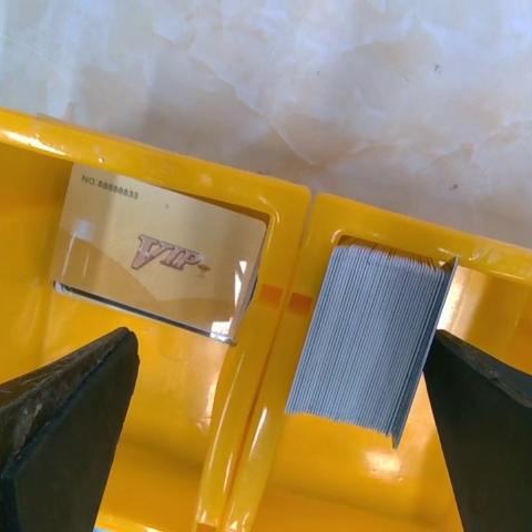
- Would the gripper be described as being to the right of the gold card at (157, 252)? True or false?
- true
- To get the three-compartment orange bin at (226, 466) onto the gold card at (157, 252), is the required image direction down or up?
- up
- Lateral avoidance of the three-compartment orange bin at (226, 466): which direction should the gripper move?
- right
